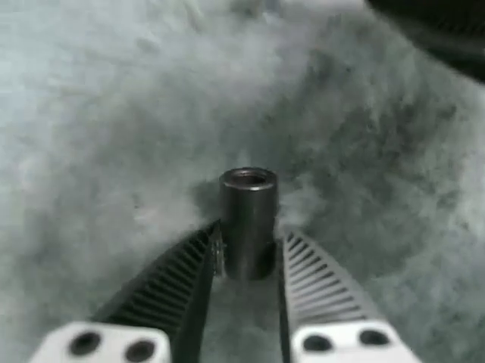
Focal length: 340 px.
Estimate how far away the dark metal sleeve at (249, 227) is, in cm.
11.8
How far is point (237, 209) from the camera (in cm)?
11.2
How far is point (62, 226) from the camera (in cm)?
14.6
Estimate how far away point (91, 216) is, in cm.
14.4
